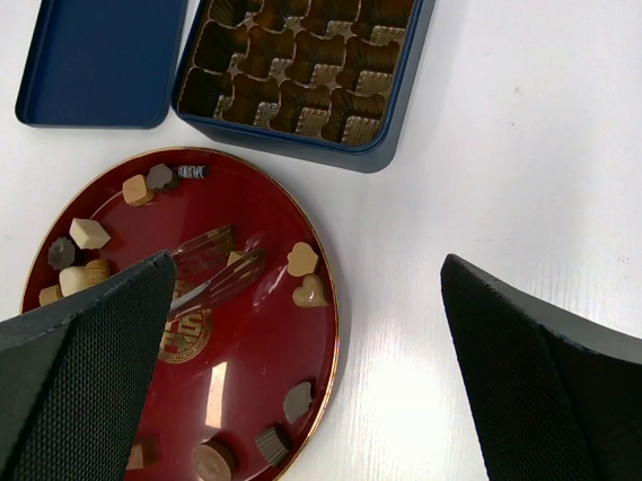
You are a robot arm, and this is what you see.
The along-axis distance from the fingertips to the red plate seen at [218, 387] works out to 3.8 cm.
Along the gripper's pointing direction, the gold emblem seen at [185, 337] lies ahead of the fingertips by 7.7 cm.
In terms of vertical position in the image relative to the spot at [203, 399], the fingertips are further up.
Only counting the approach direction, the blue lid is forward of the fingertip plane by 37.1 cm.
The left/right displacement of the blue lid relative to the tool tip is 22.3 cm to the left.
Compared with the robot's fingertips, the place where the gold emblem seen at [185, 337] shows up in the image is lower.
